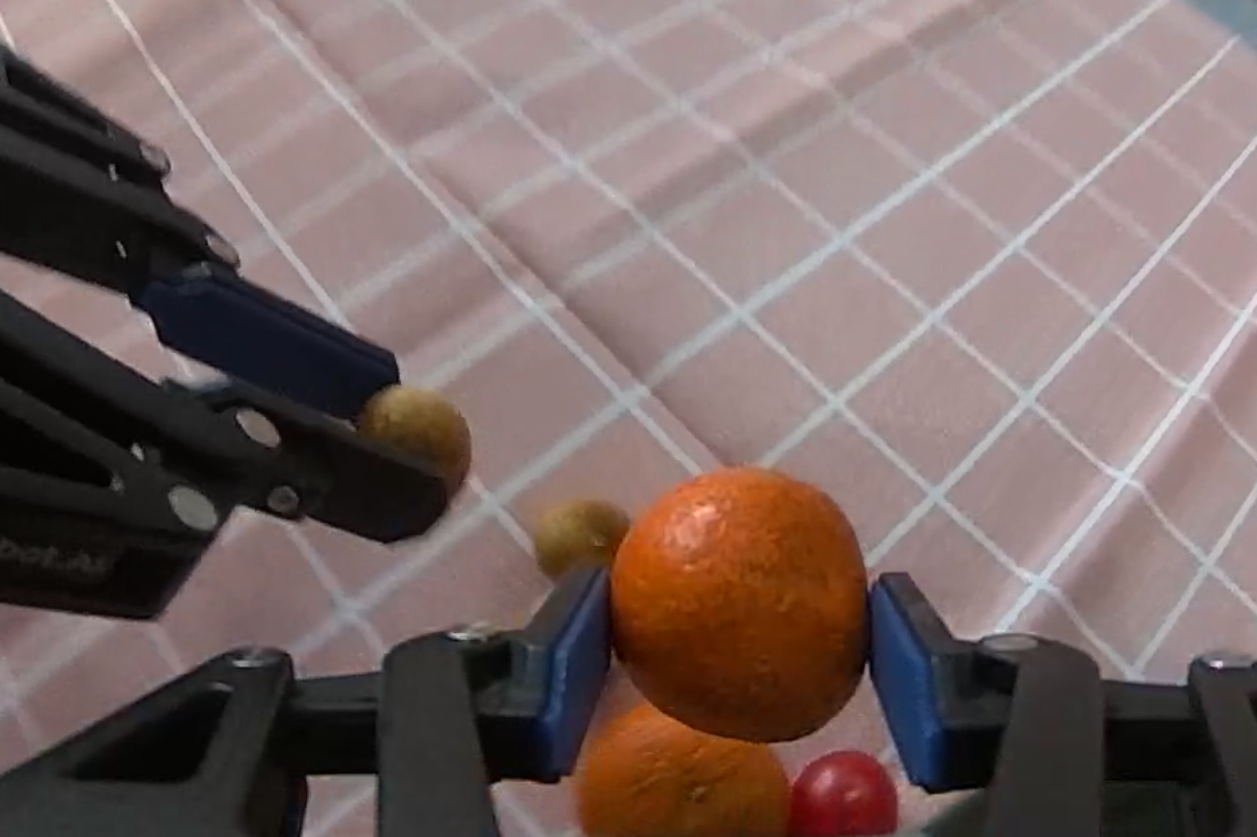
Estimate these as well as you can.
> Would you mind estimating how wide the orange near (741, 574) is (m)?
0.036 metres
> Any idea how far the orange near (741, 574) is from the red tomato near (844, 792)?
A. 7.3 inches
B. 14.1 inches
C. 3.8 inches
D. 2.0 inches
C
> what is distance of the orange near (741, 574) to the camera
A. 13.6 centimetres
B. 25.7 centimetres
A
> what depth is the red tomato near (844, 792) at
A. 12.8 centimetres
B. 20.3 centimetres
B
